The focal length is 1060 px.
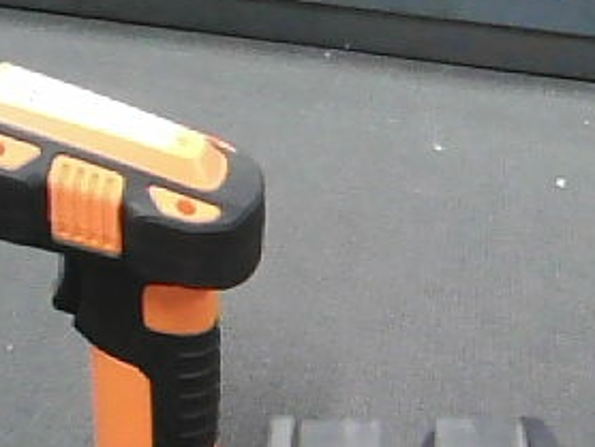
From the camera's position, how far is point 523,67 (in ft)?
2.945

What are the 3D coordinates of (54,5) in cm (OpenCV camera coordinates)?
(-20.9, -19.0, 95.3)

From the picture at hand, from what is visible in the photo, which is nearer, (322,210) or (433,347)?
(433,347)

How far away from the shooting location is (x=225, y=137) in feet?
2.475

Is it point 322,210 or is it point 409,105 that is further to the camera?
point 409,105

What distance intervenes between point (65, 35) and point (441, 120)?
0.332 m

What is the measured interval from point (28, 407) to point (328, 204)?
0.248 metres

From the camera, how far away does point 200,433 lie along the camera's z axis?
0.394m

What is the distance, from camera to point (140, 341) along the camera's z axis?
367mm

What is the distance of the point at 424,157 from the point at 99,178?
440 millimetres

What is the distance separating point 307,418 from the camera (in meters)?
0.479

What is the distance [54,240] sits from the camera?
0.333 meters

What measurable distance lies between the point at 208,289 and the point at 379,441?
24.0cm

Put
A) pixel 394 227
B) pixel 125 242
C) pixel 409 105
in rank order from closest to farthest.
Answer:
1. pixel 125 242
2. pixel 394 227
3. pixel 409 105

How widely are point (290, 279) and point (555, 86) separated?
382 millimetres

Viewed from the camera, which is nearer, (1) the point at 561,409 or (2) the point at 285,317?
(1) the point at 561,409

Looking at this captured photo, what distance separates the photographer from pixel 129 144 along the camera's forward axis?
0.342 meters

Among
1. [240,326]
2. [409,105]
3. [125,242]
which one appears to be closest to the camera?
[125,242]

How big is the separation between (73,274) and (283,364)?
186 millimetres

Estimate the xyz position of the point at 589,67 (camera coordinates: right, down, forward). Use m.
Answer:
(0.249, -0.134, 0.886)

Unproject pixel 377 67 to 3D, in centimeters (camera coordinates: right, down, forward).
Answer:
(6.8, -13.2, 89.0)

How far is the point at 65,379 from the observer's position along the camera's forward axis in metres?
0.513

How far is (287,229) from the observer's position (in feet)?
2.117
